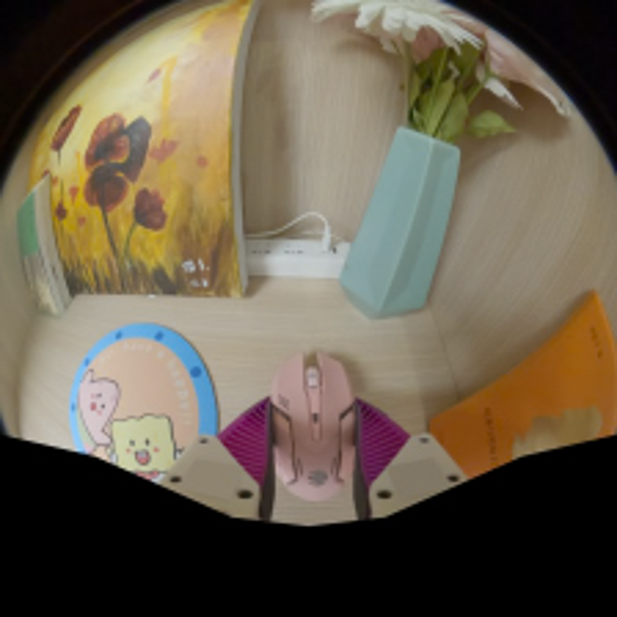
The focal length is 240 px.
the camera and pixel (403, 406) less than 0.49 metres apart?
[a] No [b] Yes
b
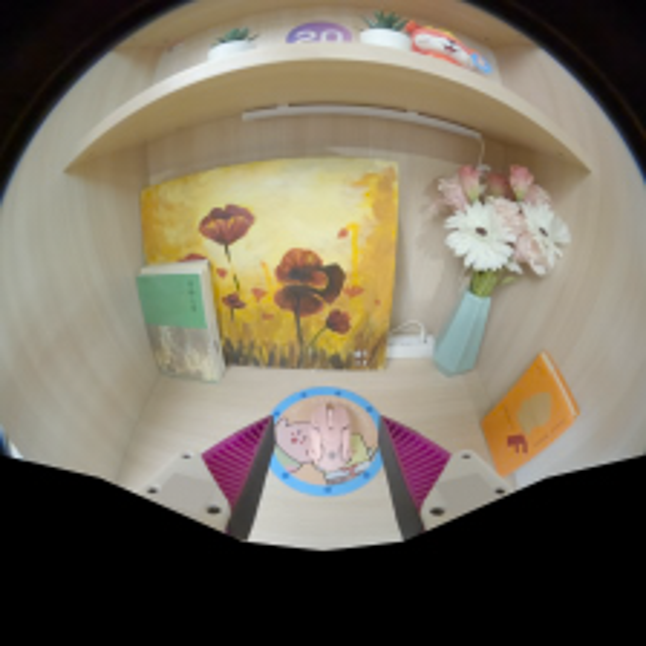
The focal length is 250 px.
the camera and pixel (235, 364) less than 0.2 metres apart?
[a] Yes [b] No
b
